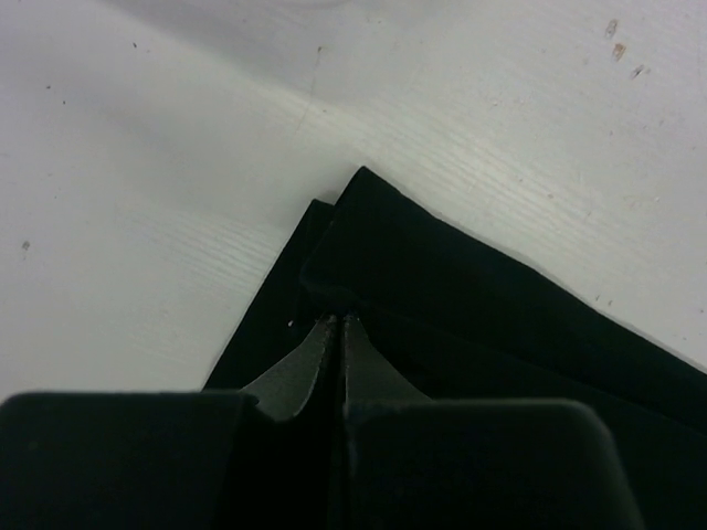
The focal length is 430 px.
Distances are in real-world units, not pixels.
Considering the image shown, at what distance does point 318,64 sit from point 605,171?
15.4 centimetres

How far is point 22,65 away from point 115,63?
0.147 feet

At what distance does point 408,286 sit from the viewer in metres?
0.22

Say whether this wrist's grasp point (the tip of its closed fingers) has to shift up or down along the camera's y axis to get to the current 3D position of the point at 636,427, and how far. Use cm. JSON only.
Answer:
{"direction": "down", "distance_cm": 6.4}

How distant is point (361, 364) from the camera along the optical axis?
0.329 feet

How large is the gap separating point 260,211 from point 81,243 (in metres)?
0.10

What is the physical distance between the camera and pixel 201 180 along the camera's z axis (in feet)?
0.72

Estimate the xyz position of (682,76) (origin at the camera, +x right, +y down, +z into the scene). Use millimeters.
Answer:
(157, -94, 208)

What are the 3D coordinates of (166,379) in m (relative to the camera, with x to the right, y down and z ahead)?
(-0.111, 0.063, 0.243)

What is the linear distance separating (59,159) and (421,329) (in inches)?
8.05

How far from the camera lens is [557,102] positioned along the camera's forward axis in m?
0.21

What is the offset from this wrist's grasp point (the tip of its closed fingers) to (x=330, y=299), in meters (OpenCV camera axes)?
(-0.007, -0.008, 0.072)

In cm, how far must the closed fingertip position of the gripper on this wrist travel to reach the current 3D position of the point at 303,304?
8.0

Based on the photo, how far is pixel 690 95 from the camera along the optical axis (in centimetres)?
21.0

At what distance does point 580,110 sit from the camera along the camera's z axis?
0.693 ft

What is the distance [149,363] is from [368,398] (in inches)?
7.99

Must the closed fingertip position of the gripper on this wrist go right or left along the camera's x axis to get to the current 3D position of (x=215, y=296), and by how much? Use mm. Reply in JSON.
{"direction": "left", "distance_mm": 70}

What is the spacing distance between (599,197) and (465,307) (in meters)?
0.09

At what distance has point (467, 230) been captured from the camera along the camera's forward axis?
0.22 meters

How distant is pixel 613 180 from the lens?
0.22m

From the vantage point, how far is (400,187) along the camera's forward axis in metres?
0.22

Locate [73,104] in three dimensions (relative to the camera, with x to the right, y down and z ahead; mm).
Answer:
(-141, -81, 209)
